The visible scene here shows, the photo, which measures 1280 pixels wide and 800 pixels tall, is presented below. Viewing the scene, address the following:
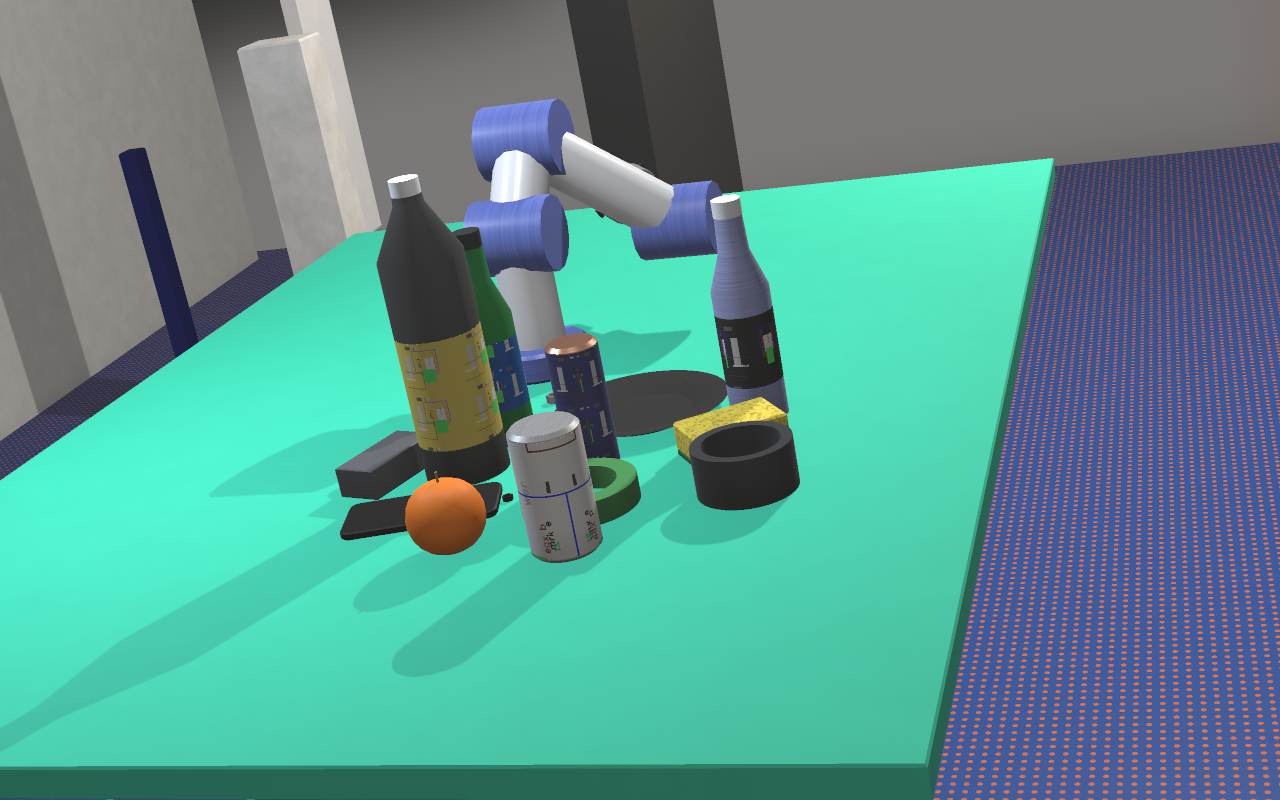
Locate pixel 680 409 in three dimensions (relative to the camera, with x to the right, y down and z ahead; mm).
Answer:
(43, 10, 1847)

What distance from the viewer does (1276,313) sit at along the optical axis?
14.116 ft

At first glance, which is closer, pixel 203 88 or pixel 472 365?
pixel 472 365

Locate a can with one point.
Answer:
(583, 390)

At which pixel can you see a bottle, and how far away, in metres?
(744, 313), 1.736 metres

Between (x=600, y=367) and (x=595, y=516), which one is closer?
(x=595, y=516)

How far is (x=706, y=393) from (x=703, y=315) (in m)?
0.315

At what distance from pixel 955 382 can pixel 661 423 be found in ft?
1.004

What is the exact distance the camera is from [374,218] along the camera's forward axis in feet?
15.018

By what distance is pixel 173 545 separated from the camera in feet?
5.736

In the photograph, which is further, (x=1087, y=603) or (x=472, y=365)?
(x=1087, y=603)

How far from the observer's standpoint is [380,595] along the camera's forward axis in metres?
1.548

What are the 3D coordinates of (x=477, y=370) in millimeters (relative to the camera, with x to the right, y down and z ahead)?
(-162, -29, 1737)

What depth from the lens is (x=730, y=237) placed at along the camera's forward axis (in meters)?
1.724

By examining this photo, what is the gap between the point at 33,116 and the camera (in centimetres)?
548.7

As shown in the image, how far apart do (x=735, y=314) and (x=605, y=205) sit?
1.297 feet

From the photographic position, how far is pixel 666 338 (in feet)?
6.886

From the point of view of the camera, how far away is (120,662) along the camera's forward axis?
1512 mm

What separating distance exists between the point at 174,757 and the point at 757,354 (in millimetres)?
707
